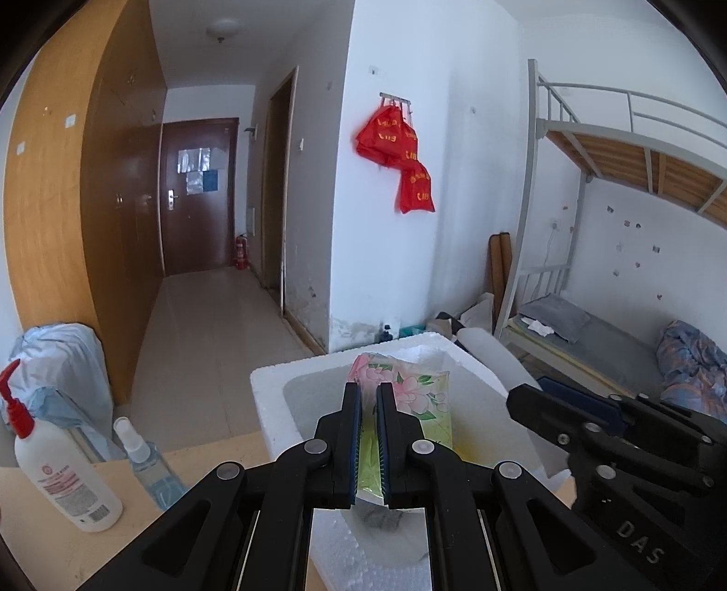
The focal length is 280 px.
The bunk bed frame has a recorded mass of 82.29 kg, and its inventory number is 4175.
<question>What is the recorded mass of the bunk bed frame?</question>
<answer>82.29 kg</answer>
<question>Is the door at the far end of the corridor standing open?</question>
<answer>No, it is closed.</answer>
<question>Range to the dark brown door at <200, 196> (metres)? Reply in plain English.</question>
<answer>Along the camera's viewing axis, the dark brown door at <200, 196> is 3.03m out.</answer>
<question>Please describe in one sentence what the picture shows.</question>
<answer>A black gripper holds a floral-patterned packet over a white foam box on a light wooden surface, in a room with a bunk bed, a tall wooden wardrobe and a corridor leading to a closed door.</answer>
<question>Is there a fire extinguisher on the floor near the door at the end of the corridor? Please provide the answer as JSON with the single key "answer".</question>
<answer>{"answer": "yes"}</answer>
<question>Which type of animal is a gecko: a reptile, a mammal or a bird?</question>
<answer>A reptile.</answer>
